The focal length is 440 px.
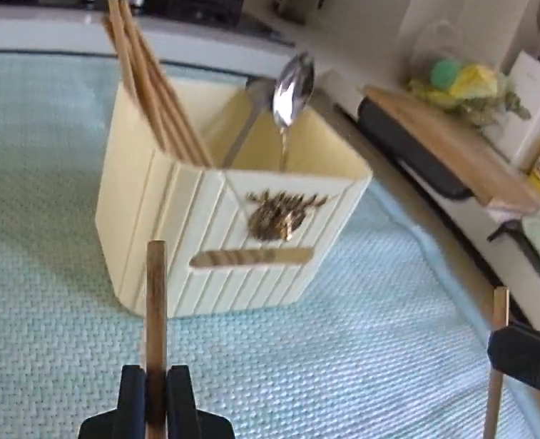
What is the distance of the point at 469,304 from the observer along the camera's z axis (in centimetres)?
49.6

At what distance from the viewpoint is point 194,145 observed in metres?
0.309

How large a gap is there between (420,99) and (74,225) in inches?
34.47

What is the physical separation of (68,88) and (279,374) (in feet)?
1.469

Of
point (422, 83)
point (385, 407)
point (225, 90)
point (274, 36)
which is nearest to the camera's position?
point (385, 407)

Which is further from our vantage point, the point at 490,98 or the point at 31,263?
the point at 490,98

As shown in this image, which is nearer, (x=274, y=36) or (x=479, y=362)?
(x=479, y=362)

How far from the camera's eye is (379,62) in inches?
40.31

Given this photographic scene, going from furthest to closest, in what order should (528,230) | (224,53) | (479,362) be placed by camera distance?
1. (224,53)
2. (528,230)
3. (479,362)

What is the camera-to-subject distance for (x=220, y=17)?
35.36 inches

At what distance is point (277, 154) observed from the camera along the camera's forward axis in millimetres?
373

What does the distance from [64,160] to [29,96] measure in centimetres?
15.2

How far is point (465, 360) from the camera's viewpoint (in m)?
0.412

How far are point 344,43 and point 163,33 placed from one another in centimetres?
61.7

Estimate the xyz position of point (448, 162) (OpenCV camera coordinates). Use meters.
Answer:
(0.275, -0.089, 0.629)

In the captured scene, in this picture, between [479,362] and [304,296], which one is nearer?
[304,296]

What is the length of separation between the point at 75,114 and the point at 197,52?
0.299m

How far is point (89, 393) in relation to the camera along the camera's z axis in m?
0.234

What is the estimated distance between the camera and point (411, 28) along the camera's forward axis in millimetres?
969

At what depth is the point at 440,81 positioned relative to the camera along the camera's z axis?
3.033 ft

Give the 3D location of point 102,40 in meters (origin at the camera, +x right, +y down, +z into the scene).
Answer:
(-0.244, -0.288, 0.615)

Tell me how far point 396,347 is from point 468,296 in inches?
7.27

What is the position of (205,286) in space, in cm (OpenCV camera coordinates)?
(-4.5, 4.7, 30.4)
